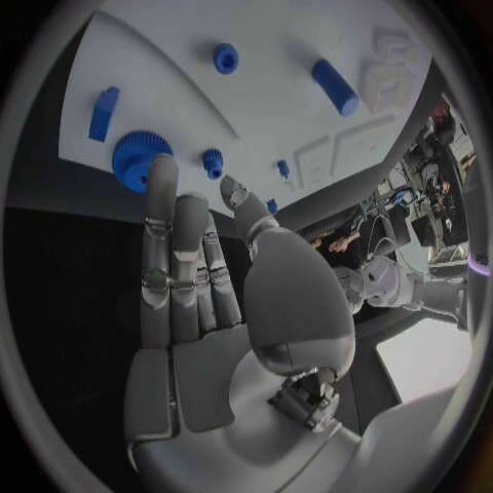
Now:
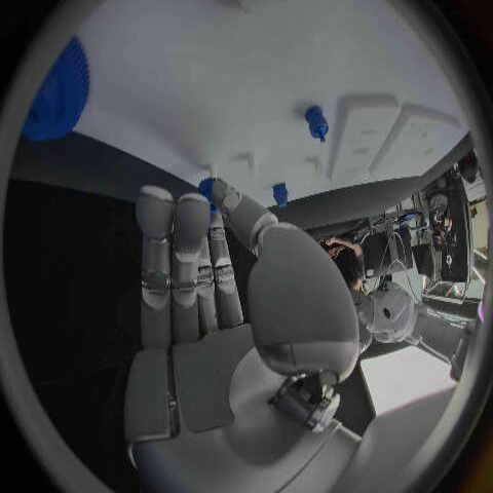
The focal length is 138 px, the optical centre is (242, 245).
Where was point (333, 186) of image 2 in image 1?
[308, 192]
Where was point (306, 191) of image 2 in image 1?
[290, 200]
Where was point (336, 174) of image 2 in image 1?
[306, 185]
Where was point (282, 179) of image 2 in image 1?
[272, 197]
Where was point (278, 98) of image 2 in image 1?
[262, 163]
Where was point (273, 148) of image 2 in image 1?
[263, 184]
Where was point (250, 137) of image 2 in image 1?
[249, 182]
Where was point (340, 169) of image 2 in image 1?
[307, 183]
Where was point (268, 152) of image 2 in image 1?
[260, 186]
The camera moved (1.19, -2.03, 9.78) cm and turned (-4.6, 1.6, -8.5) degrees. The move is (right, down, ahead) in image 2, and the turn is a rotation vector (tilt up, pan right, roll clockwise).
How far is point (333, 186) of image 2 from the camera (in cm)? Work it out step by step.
In image 1: (308, 192)
Lens distortion: too large to triangulate
Estimated depth ≈ 19.3 cm
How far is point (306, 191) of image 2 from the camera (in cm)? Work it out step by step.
In image 1: (290, 200)
Lens distortion: too large to triangulate
Estimated depth ≈ 21.1 cm
